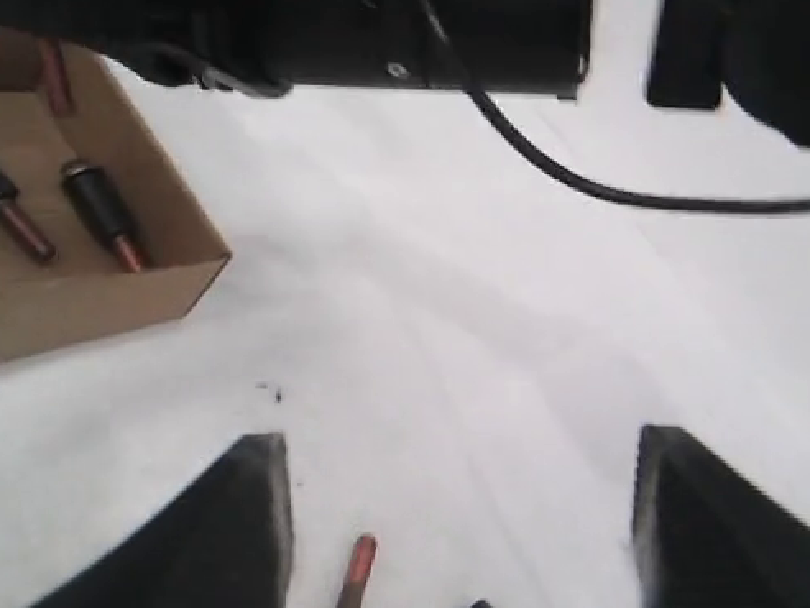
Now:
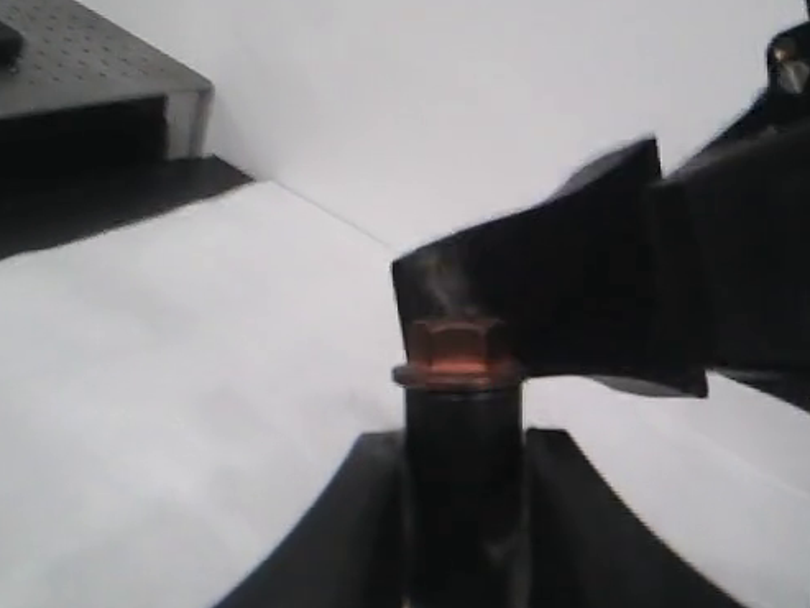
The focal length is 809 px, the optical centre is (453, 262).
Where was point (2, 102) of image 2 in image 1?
out of view
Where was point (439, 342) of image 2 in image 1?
moved
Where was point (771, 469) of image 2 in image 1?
out of view
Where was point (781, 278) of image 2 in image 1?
moved
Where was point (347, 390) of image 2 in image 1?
[522, 244]
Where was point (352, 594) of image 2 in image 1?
on the gripper
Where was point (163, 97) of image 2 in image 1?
out of view
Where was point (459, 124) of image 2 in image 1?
hidden
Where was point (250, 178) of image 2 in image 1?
hidden
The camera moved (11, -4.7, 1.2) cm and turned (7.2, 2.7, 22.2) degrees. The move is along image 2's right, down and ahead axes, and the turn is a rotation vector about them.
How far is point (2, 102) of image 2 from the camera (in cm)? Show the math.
In image 1: out of view, so can't triangulate
Depth by eye: about 65.6 cm
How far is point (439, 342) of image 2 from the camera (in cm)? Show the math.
In image 1: it moved, so can't triangulate
Depth by eye: about 11.1 cm
